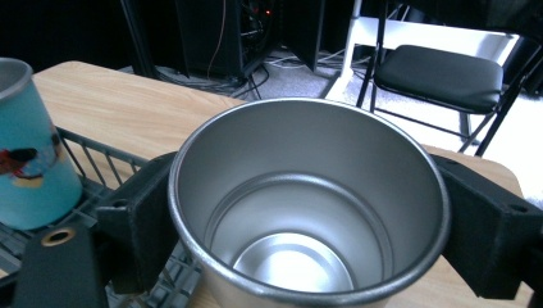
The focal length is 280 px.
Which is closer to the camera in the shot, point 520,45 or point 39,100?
point 39,100

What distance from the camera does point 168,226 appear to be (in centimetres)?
7.8

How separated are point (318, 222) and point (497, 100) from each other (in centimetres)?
94.7

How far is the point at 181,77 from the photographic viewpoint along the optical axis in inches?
69.22

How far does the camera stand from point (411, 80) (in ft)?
2.88

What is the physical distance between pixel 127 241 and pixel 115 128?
15.62 inches

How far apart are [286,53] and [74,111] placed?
190.3 centimetres

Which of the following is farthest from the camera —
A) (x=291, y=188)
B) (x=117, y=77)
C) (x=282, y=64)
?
(x=282, y=64)

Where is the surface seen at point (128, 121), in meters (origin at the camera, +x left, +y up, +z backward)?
(0.215, 0.049, -0.419)

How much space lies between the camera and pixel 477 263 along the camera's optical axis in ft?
0.22

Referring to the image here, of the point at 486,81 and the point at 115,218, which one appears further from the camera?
the point at 486,81

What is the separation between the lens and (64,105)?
0.45 metres

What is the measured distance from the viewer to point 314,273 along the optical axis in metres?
0.12

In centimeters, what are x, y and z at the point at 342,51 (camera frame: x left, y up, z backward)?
(-50.9, 72.3, -197.8)

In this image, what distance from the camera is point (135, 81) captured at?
51.5 cm

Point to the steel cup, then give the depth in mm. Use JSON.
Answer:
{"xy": [307, 212], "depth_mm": 126}

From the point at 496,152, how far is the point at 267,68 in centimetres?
140.5

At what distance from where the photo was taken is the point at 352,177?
0.11m
